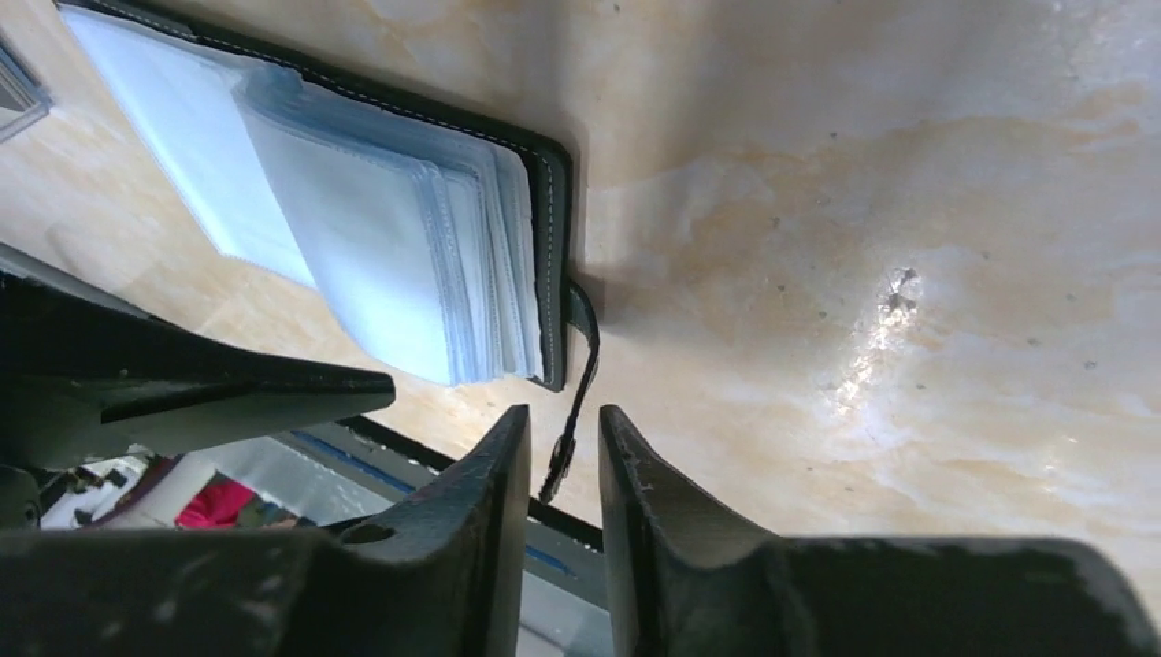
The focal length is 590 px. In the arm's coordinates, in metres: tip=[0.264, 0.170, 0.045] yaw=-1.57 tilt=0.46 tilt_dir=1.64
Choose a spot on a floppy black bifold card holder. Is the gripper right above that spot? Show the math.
Floppy black bifold card holder: pixel (542, 153)
Going straight down, the gripper lands at: (615, 327)
Offset right in the image: about -0.019 m
Offset up in the image: about 0.054 m
Image right, in the arm's axes = (cos(yaw), sin(yaw)) = (cos(-1.57), sin(-1.57)) = (0.001, -1.000)
Image up, in the arm's axes = (-sin(yaw), cos(yaw)) = (1.000, 0.001)
Move = offset right * image right + offset up * image up = -0.019 * (0.001, -1.000) + 0.054 * (1.000, 0.001) = (0.054, 0.019) m
Target = tip + move = (0.264, 0.170) + (0.054, 0.019) = (0.318, 0.189) m
Length of the move = sqrt(0.054^2 + 0.019^2) = 0.057 m
Lined up (within 0.02 m)? 0.057 >= 0.02, so no
